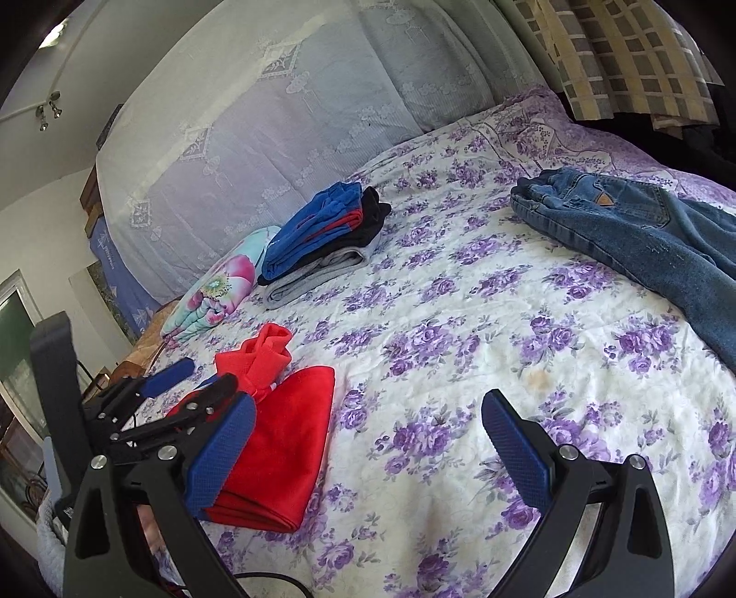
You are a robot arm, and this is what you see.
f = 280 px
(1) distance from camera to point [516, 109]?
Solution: 51.3 cm.
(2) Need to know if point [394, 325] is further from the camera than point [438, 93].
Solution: No.
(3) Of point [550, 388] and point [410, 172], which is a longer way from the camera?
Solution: Point [410, 172].
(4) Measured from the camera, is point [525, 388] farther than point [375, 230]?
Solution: No.
